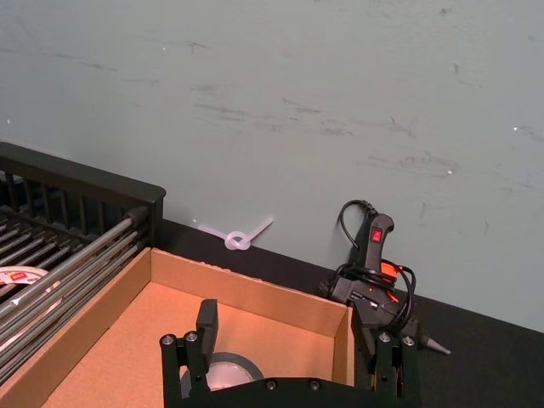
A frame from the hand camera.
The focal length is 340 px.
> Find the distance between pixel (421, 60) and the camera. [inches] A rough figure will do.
11in
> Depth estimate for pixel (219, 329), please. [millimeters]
298mm
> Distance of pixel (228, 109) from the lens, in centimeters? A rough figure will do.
35cm
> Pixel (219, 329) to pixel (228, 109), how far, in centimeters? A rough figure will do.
22cm
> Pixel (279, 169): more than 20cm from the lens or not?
yes
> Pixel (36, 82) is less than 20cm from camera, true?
no
